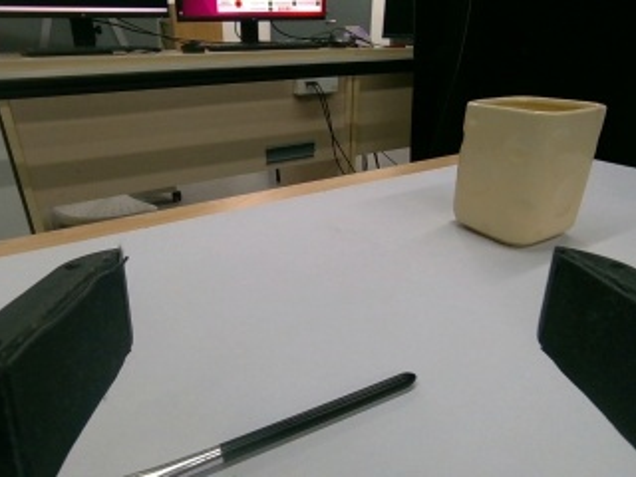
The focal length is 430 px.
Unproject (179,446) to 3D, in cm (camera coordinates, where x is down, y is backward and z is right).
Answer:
(9.1, -18.4, -6.1)

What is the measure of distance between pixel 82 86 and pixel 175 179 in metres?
0.530

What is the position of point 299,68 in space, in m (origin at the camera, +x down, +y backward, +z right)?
(-0.472, -1.195, -0.054)

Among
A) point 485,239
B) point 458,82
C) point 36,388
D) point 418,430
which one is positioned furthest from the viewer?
point 458,82

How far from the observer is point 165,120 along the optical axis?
4.395 feet

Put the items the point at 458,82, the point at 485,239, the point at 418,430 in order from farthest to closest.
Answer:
the point at 458,82, the point at 485,239, the point at 418,430

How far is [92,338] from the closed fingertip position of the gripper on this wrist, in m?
0.059

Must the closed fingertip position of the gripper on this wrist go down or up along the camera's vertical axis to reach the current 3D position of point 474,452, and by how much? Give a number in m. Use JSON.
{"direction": "down", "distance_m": 0.084}

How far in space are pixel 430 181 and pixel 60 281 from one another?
501 mm

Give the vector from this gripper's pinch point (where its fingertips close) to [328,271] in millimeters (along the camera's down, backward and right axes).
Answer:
(17, -215, 6)

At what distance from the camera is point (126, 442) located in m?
0.185

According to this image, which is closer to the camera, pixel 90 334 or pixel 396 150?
pixel 90 334

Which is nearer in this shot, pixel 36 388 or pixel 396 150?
pixel 36 388

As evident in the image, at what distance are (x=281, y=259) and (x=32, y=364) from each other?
11.37 inches

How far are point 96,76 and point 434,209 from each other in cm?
85.3

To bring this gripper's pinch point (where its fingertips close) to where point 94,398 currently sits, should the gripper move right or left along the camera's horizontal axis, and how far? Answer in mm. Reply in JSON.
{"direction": "left", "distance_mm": 41}

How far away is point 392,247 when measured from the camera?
1.210 ft

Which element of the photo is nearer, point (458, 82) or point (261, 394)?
point (261, 394)

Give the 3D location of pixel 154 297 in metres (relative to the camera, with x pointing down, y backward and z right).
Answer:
(0.041, -0.292, -0.114)

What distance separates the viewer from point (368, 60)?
132.6 cm

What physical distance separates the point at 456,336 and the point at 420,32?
51.93 inches

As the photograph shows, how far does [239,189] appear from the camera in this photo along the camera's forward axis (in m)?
2.272

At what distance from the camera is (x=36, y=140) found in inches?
46.19

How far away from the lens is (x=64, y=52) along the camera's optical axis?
1.331 m

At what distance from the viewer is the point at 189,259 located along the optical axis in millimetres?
343

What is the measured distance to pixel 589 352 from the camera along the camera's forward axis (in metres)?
0.083

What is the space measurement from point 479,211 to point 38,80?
0.945 metres
